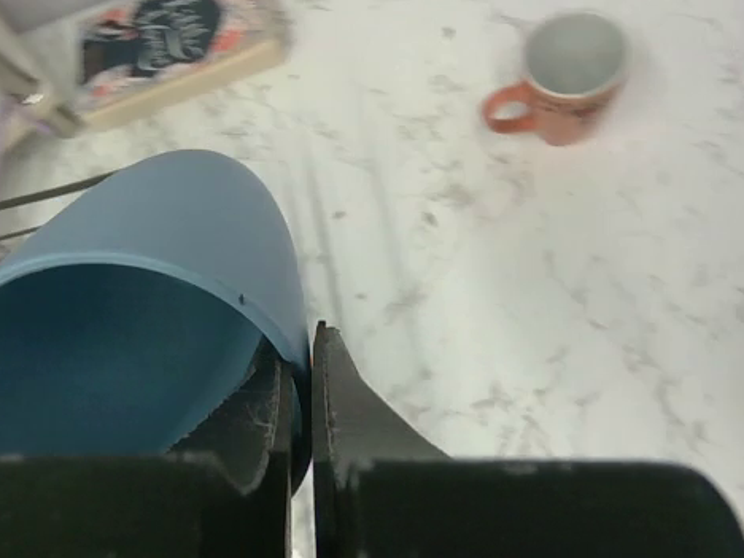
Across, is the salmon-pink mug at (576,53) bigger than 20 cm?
no

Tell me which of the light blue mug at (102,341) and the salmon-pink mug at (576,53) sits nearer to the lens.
the light blue mug

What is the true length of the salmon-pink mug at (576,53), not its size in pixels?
8.9 cm

